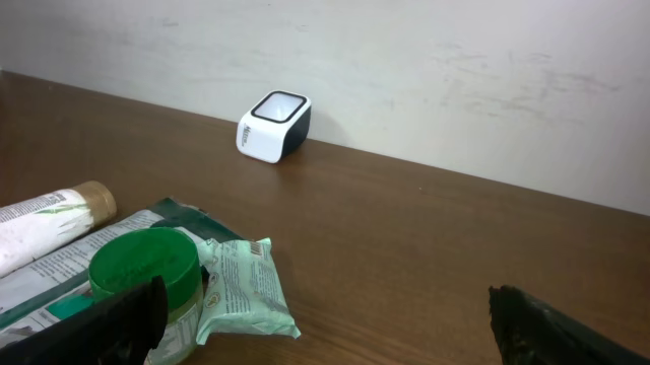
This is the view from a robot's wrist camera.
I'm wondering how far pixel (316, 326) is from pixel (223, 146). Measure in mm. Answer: 392 millimeters
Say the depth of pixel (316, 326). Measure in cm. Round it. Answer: 29 centimeters
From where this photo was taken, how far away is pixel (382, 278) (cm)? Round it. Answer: 35 centimeters
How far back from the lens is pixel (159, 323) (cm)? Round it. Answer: 10 centimeters
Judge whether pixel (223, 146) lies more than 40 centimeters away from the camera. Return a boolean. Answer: true
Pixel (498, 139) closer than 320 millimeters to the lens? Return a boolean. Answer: false
